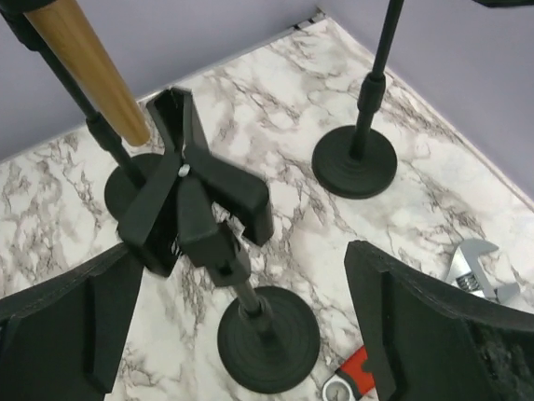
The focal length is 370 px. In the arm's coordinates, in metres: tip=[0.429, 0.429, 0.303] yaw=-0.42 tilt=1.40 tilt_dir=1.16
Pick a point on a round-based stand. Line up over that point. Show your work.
Round-based stand: pixel (271, 365)
Spot straight below the gripper: (243, 249)
Gap right in the picture ≈ 0.000 m
Gap up in the picture ≈ -0.017 m
Picture right, in the arm's axes = (cos(yaw), sin(yaw)) = (cos(-0.42), sin(-0.42)) = (0.913, -0.408)
Picture up, in the arm's axes = (-sin(yaw), cos(yaw)) = (0.408, 0.913)
Move = gap right · picture right + gap up · picture up = 0.000 · (0.913, -0.408) + (-0.017) · (0.408, 0.913) = (-0.007, -0.016) m
New position = tip + move = (0.429, 0.429) + (-0.007, -0.016) = (0.422, 0.413) m
Distance to move = √((-0.007)² + (-0.016)²) = 0.017 m
Lined up to begin with (within 0.02 m)? 0.017 < 0.02, so yes
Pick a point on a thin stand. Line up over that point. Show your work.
Thin stand: pixel (354, 158)
Spot straight below the gripper: (243, 249)
Gap right in the picture ≈ 0.113 m
Gap up in the picture ≈ 0.225 m
Picture right, in the arm's axes = (cos(yaw), sin(yaw)) = (cos(-0.42), sin(-0.42)) = (0.913, -0.408)
Picture up, in the arm's axes = (-sin(yaw), cos(yaw)) = (0.408, 0.913)
Move = gap right · picture right + gap up · picture up = 0.113 · (0.913, -0.408) + 0.225 · (0.408, 0.913) = (0.195, 0.159) m
New position = tip + move = (0.429, 0.429) + (0.195, 0.159) = (0.624, 0.588) m
Distance to move = √(0.195² + 0.159²) = 0.252 m
Lined up to begin with (within 0.02 m)? 0.252 ≥ 0.02, so no
